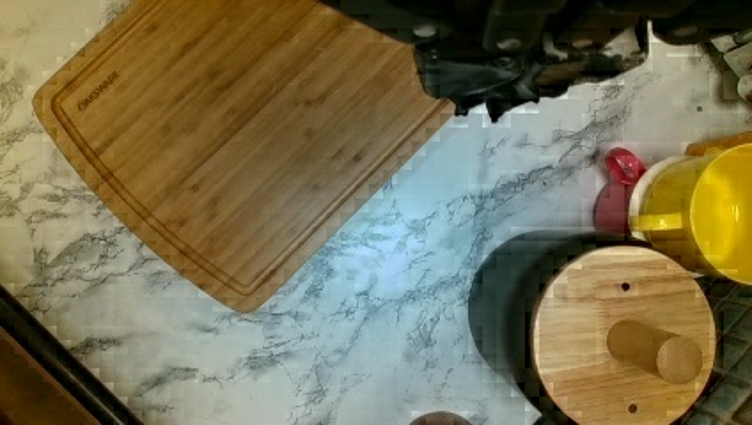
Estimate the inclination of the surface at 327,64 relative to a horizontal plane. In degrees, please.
Approximately 1°.
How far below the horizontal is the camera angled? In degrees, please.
Approximately 86°.
